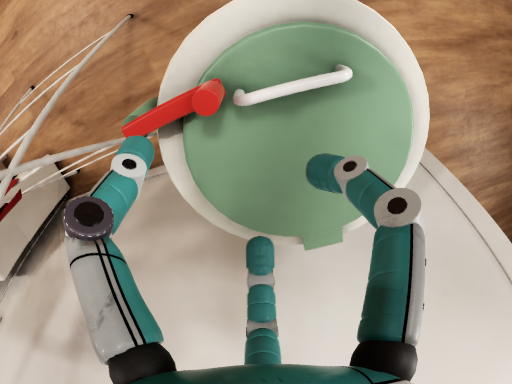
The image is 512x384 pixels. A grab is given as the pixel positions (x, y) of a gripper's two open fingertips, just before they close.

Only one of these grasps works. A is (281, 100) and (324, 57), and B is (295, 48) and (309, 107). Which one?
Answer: B

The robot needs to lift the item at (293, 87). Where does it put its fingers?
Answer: [[286, 65], [294, 97]]

